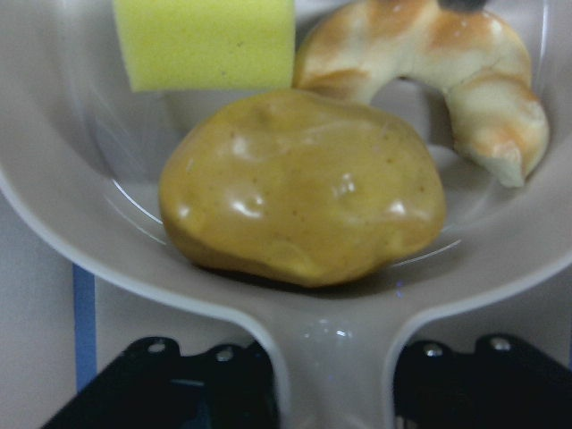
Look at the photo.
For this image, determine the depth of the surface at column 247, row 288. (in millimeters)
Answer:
about 135mm
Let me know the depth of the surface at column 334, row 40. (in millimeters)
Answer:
about 152mm
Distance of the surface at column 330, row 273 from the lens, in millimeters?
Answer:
about 131mm
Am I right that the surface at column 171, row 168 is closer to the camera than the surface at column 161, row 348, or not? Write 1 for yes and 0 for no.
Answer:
0
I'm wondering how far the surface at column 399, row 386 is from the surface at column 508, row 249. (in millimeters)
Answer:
about 75mm
